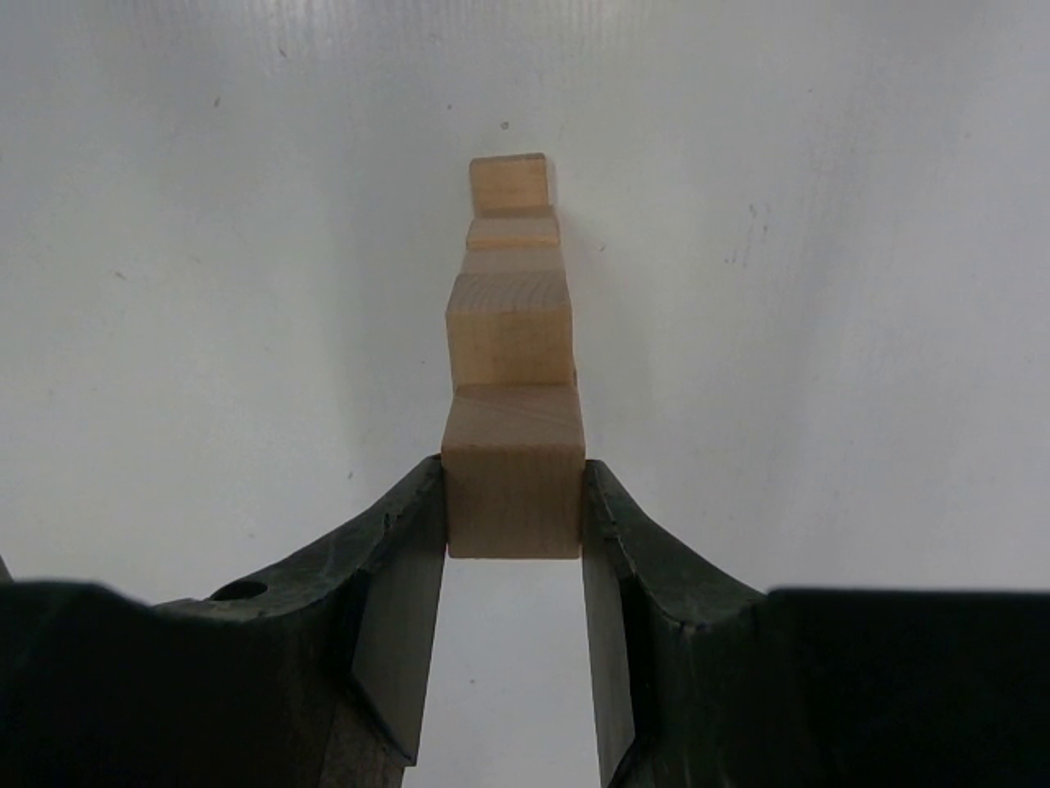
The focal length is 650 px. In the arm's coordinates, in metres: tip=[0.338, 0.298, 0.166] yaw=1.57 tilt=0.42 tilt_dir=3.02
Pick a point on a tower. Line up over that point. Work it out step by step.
Tower: at (512, 314)
Where the gripper would land: (515, 470)
Offset right in the picture ≈ 0.000 m
Offset up in the picture ≈ 0.032 m
Picture right, in the arm's axes = (cos(yaw), sin(yaw)) = (cos(1.57), sin(1.57)) = (0.001, 1.000)
Picture up, in the arm's axes = (-sin(yaw), cos(yaw)) = (-1.000, 0.001)
Move = offset right × picture right + offset up × picture up = 0.000 × (0.001, 1.000) + 0.032 × (-1.000, 0.001) = (-0.032, 0.000) m
Target = tip + move = (0.338, 0.298) + (-0.032, 0.000) = (0.306, 0.298) m
Length of the move = √((-0.032)² + 0.000²) = 0.032 m
Lined up already (within 0.02 m)? 0.032 ≥ 0.02, so no
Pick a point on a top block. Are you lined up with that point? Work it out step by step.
Top block: at (512, 476)
Where the gripper would land: (515, 470)
Offset right in the picture ≈ -0.001 m
Offset up in the picture ≈ 0.007 m
Picture right, in the arm's axes = (cos(yaw), sin(yaw)) = (cos(1.57), sin(1.57)) = (0.001, 1.000)
Picture up, in the arm's axes = (-sin(yaw), cos(yaw)) = (-1.000, 0.001)
Move = offset right × picture right + offset up × picture up = -0.001 × (0.001, 1.000) + 0.007 × (-1.000, 0.001) = (-0.007, -0.001) m
Target = tip + move = (0.338, 0.298) + (-0.007, -0.001) = (0.331, 0.297) m
Length of the move = √((-0.007)² + (-0.001)²) = 0.007 m
Lined up (within 0.02 m)? 0.007 < 0.02, so yes
